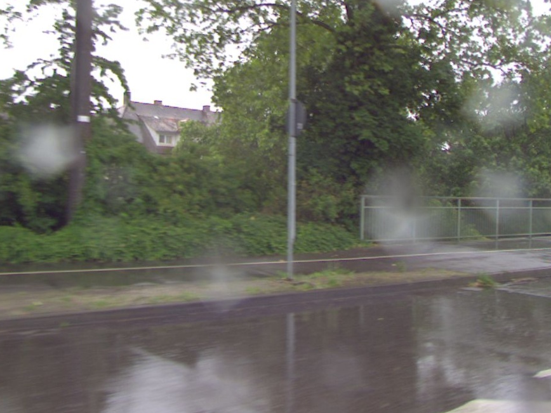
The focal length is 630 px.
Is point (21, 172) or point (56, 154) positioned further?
point (56, 154)

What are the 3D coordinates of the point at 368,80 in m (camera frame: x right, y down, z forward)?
(2.48, -3.28, 17.27)

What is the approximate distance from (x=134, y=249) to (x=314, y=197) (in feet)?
19.3

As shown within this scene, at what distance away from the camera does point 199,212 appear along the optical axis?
1511 cm

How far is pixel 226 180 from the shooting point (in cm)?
1621

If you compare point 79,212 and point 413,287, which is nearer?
point 413,287

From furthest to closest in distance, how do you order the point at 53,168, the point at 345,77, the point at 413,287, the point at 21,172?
the point at 345,77 > the point at 53,168 > the point at 21,172 > the point at 413,287

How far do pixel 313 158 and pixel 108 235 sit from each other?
23.1 ft

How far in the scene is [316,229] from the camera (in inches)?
623

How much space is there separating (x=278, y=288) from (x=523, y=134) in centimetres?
3112

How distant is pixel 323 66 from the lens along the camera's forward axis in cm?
1937

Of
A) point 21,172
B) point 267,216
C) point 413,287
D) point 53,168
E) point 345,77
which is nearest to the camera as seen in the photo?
point 413,287

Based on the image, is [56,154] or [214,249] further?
[56,154]

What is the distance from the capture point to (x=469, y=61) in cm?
2256

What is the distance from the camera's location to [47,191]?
1398cm

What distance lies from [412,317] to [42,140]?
1139cm

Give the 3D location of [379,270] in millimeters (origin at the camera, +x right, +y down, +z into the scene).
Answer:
(1933, 1155, 12171)

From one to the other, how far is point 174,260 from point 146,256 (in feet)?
2.31

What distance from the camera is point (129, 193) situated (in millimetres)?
14235

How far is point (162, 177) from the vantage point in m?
14.9

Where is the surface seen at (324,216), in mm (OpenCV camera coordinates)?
(1326, 249, 17619)

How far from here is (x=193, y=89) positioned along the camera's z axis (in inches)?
793

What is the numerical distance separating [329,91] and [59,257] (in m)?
9.27
